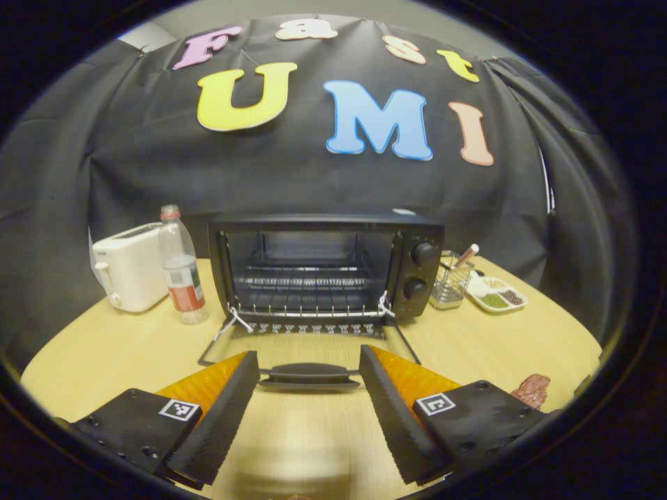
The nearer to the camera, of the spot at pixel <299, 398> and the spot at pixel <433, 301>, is the spot at pixel <299, 398>.
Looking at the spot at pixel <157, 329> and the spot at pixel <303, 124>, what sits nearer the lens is the spot at pixel <157, 329>.
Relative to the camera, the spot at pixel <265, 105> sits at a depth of 530mm.
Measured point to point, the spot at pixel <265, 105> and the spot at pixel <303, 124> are 149mm apart.
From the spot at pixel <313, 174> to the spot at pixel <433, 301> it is 503mm.
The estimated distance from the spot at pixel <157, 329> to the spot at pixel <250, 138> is 626mm.
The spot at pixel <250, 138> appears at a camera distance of 557mm.
